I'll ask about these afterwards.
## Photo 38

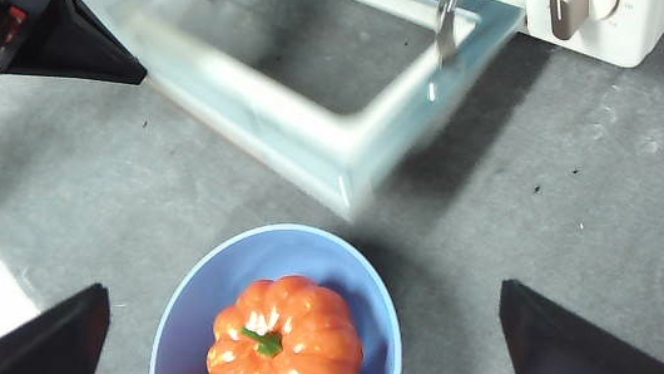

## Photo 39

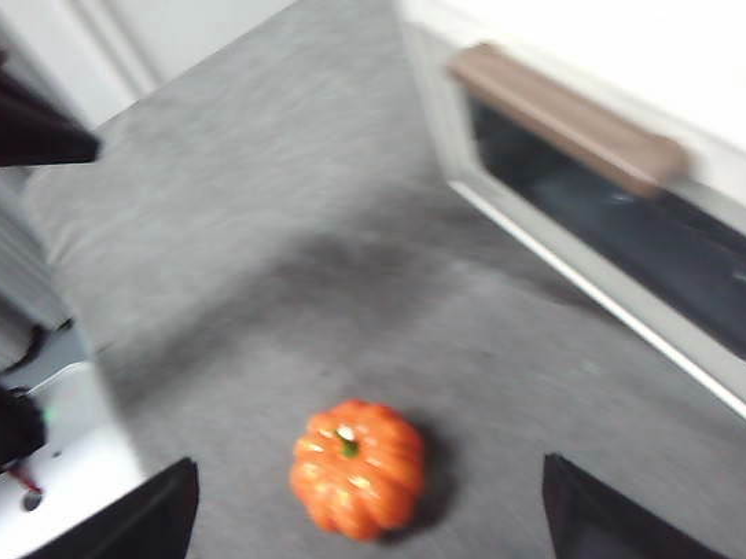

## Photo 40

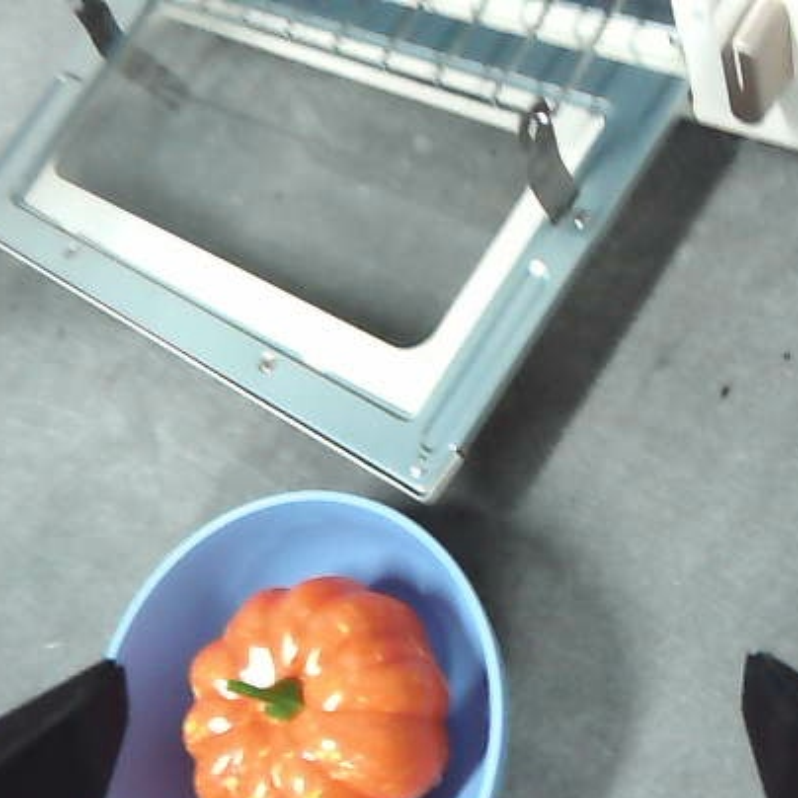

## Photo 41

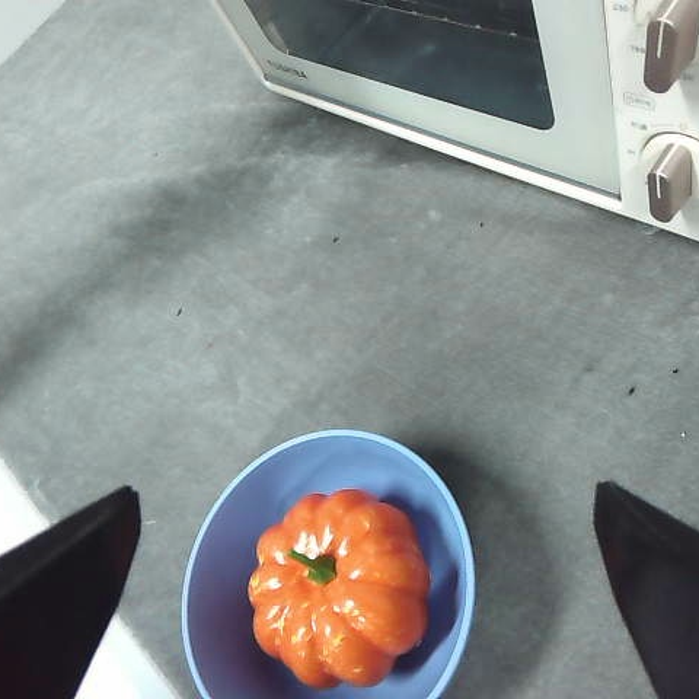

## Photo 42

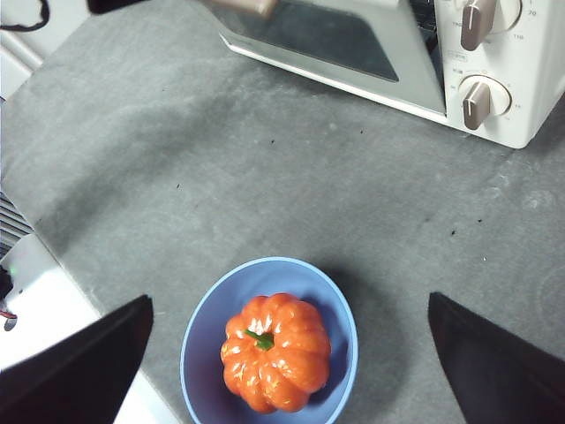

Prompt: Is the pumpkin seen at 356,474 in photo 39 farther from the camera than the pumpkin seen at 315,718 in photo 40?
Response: Yes

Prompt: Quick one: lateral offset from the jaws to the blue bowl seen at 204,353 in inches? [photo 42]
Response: Left 2.6 in

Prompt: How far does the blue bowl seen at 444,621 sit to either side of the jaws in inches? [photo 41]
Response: Right 1.4 in

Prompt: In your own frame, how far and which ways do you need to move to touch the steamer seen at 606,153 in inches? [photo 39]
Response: Right 3.8 in, up 1.8 in and forward 6.3 in

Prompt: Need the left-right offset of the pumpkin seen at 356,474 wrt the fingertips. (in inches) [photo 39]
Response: Left 0.3 in

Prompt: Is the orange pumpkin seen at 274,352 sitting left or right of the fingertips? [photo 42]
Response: Left

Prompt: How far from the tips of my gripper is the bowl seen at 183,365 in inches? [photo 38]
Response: Approx. 8.4 in

